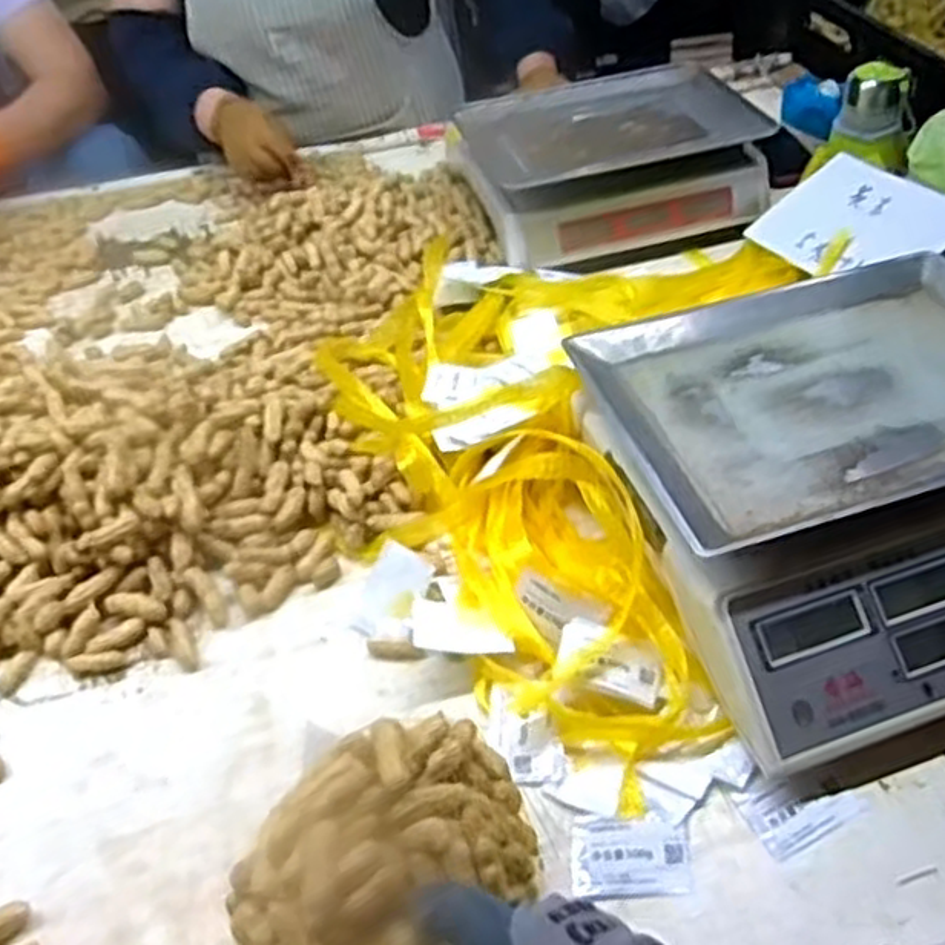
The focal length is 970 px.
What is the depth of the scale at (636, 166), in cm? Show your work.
Endpoints: (470, 185), (778, 125)
Physical size ≈ 38.1 cm
Size in pixels = √((778 − 470)² + (185 − 125)²) = 314 px
Distance from the camera = focal length × physical size / size in pixels = 970 × 38.1 / 314 = 117.7 cm
